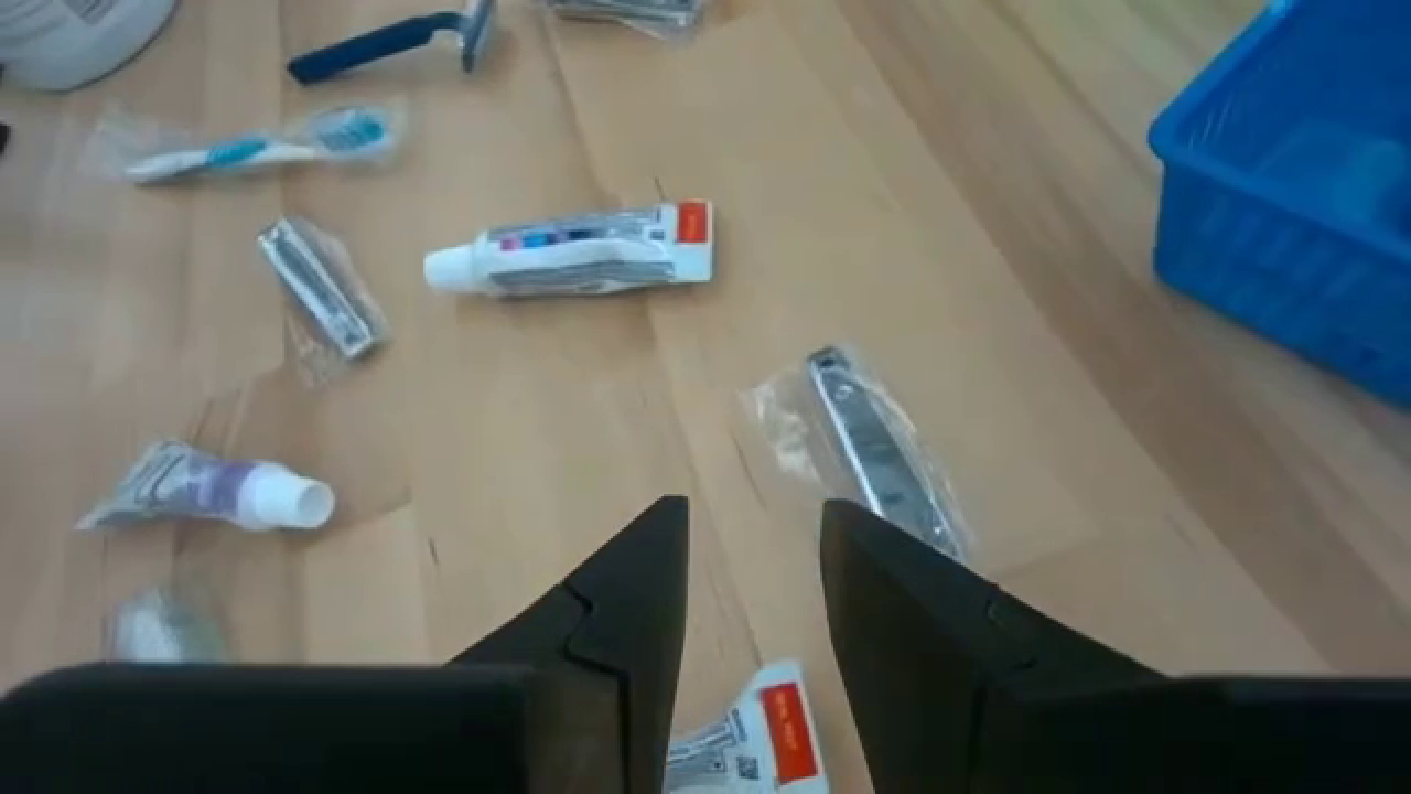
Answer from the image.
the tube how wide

25 millimetres

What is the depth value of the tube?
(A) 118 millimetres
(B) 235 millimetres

(B) 235 millimetres

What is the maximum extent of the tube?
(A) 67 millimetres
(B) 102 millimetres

(B) 102 millimetres

